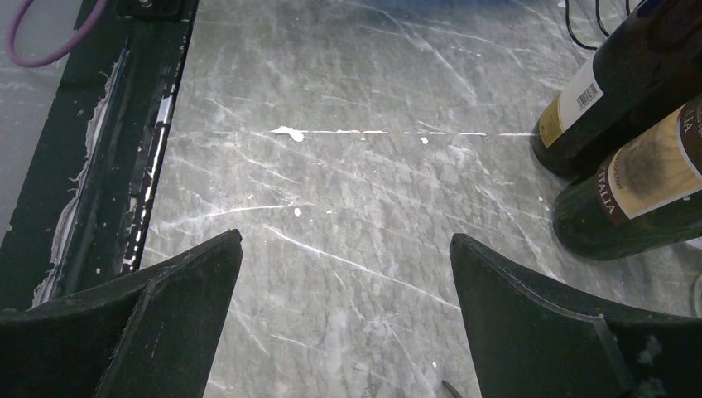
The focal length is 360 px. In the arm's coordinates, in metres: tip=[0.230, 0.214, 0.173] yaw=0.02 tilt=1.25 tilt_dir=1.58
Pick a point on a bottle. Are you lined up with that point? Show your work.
Bottle: pixel (627, 211)
Spot straight below the gripper: (347, 292)
Error right in the image ≈ 0.188 m
Error up in the image ≈ 0.042 m
Image right, in the arm's axes = (cos(yaw), sin(yaw)) = (cos(0.02), sin(0.02)) = (1.000, 0.020)
Image up, in the arm's axes = (-sin(yaw), cos(yaw)) = (-0.020, 1.000)
Move = error right × image right + error up × image up = 0.188 × (1.000, 0.020) + 0.042 × (-0.020, 1.000) = (0.187, 0.046) m
New position = tip + move = (0.230, 0.214) + (0.187, 0.046) = (0.417, 0.260) m
Length of the move = √(0.187² + 0.046²) = 0.193 m
Lined up (within 0.02 m)? 0.193 ≥ 0.02, so no
